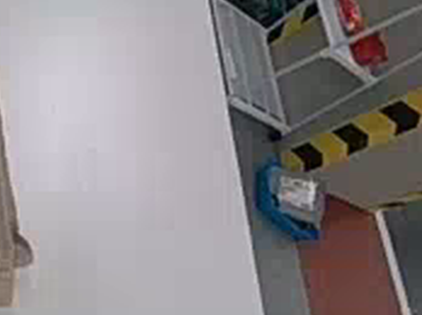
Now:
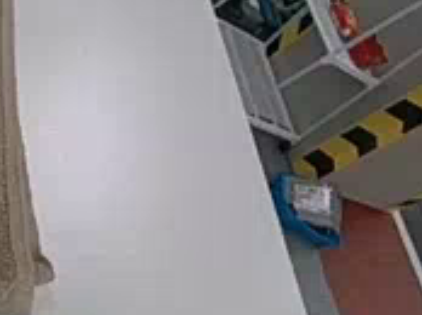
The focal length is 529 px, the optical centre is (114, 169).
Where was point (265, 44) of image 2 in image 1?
[267, 30]
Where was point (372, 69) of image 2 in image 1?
[371, 66]
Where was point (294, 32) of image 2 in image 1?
[298, 21]
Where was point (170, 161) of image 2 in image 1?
[130, 150]
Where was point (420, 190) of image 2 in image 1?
[405, 193]
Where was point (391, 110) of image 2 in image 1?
[386, 110]
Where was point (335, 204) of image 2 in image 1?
[319, 200]
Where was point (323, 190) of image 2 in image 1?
[309, 184]
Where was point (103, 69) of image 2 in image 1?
[65, 40]
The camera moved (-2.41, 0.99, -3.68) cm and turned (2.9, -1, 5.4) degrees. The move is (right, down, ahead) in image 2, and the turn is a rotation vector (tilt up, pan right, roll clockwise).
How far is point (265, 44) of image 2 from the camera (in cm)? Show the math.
In image 1: (267, 30)
Lens distortion: small
With the camera's turn undone = (267, 30) rotated by (-2.9, 1, -5.4) degrees = (263, 44)
Shift in x = 263 − 265 = -2 px, too small to triangulate
Depth by eye ≈ 248.1 cm
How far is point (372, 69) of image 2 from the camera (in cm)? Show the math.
In image 1: (371, 66)
Lens distortion: small
With the camera's turn undone = (371, 66) rotated by (-2.9, 1, -5.4) degrees = (370, 69)
Shift in x = 370 − 372 = -2 px, too small to triangulate
Depth by eye ≈ 199.2 cm
